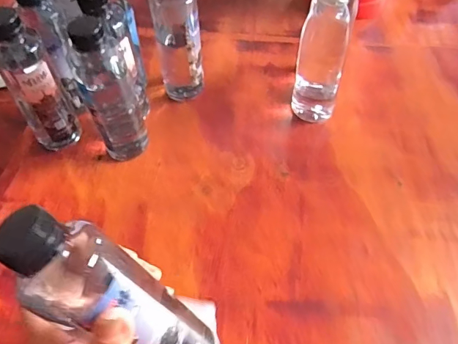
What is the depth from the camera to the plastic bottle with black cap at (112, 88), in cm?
47.5
